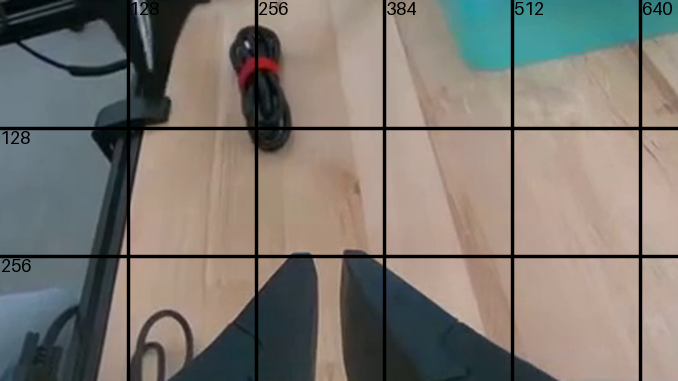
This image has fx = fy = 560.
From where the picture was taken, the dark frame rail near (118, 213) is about 0.37 m away.
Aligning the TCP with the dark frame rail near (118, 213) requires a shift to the left.
